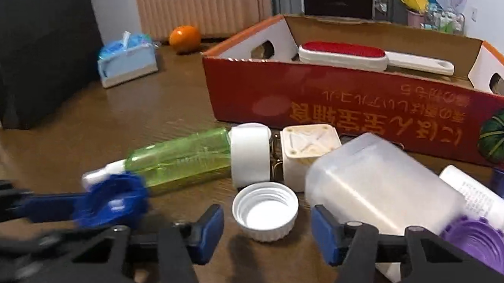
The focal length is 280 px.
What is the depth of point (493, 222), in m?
0.131
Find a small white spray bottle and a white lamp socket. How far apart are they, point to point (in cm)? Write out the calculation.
Small white spray bottle: pixel (488, 203), depth ≈ 13.8 cm
White lamp socket: pixel (250, 154), depth ≈ 18.4 cm
Gap across the image ≈ 15.6 cm
Depth gap = 18.4 - 13.8 = 4.6 cm
Total distance = √(gap across the image² + depth gap²) = √(15.6² + 4.6²) = 16.3 cm
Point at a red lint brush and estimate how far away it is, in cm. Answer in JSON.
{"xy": [343, 54], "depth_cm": 36.7}
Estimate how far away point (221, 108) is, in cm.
28.3
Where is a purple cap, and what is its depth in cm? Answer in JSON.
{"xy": [475, 243], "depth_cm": 12.4}
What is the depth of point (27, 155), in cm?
27.4
